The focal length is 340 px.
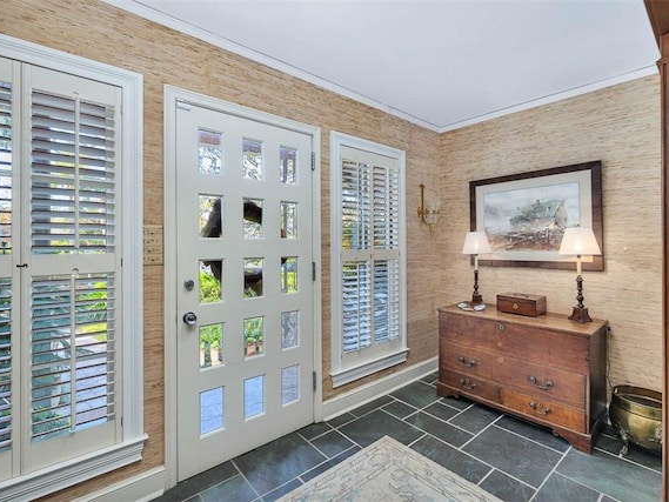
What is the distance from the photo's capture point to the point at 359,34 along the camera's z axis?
6.66ft

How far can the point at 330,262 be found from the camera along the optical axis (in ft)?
8.64

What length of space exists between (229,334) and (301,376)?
0.66 meters

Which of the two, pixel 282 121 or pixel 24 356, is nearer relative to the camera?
pixel 24 356

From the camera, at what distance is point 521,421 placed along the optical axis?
2.52 meters

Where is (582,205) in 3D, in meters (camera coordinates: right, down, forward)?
(1.94, -0.36, 2.63)

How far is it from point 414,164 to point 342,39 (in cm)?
152

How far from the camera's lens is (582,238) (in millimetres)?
2392

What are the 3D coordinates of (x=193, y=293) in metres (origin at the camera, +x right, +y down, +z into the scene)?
(-0.81, 0.24, 2.00)

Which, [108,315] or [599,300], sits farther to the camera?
[599,300]

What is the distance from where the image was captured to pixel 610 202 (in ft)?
8.28

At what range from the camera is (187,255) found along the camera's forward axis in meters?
1.98

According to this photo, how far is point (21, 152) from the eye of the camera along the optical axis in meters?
1.52

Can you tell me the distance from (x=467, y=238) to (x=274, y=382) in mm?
2036

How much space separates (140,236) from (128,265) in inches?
6.1

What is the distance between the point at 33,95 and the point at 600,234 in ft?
11.6

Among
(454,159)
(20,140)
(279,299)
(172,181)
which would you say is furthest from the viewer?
(454,159)

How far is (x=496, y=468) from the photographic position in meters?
2.01

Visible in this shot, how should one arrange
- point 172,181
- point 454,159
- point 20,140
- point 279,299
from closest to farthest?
point 20,140
point 172,181
point 279,299
point 454,159

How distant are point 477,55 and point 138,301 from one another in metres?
2.54

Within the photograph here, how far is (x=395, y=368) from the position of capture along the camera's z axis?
3.16 metres

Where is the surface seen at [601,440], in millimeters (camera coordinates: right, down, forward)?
(1806, 1280, 2275)
